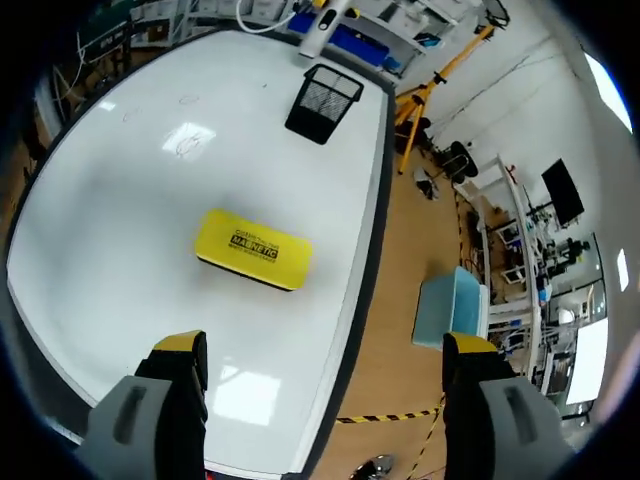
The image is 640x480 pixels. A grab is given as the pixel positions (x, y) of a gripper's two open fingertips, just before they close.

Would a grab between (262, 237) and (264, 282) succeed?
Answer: No

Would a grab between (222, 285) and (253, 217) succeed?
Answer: Yes

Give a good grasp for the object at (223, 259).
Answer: [[240, 289], [262, 223]]

